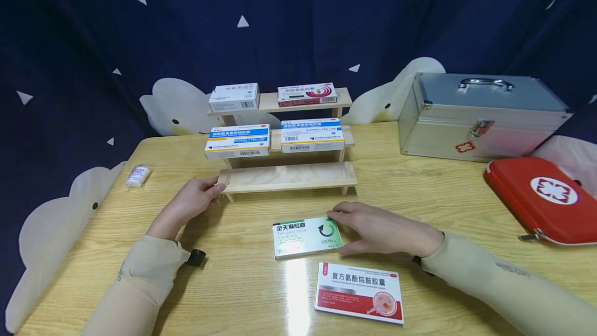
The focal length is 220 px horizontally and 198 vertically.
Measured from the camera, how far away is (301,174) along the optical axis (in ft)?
1.581

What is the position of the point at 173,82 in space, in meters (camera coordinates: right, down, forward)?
(-0.296, -0.229, 0.541)

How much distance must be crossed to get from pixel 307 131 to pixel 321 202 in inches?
6.74

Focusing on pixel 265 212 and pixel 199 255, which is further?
pixel 265 212

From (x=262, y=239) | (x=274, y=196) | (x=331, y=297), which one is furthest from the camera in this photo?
(x=274, y=196)

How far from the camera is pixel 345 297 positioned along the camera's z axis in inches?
13.56

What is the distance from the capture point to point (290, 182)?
469 millimetres

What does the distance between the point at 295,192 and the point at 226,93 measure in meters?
0.272

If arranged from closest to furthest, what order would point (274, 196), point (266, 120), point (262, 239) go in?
point (262, 239) → point (274, 196) → point (266, 120)

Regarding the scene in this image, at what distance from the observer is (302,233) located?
421 mm

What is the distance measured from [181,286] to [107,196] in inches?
13.08

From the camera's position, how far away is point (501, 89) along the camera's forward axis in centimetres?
46.4

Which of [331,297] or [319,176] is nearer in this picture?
[331,297]

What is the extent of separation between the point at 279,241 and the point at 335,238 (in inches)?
4.09

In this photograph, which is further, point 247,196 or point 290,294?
point 247,196

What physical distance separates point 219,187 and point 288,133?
0.188 m

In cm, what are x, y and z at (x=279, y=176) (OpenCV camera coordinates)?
(-3.4, 2.0, 48.2)

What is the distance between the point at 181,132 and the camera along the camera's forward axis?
66.3 centimetres

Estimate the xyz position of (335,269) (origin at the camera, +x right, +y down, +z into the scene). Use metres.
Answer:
(0.067, 0.188, 0.371)

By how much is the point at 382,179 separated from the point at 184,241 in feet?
1.483

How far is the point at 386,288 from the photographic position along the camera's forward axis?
34.9 cm

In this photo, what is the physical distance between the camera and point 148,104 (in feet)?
2.015

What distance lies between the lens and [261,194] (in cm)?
50.6
